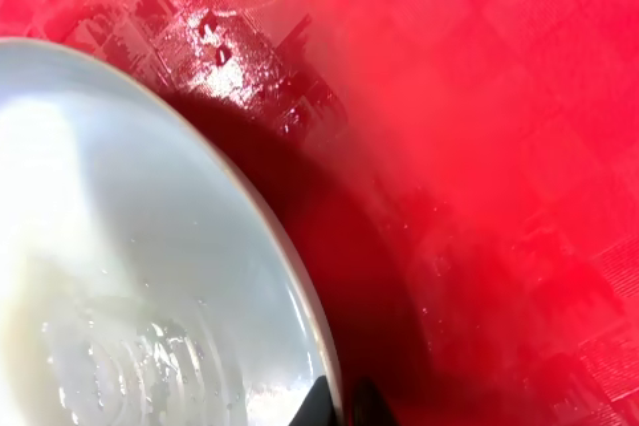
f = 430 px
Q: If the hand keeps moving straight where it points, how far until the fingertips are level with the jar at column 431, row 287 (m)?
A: I can't see the jar here.
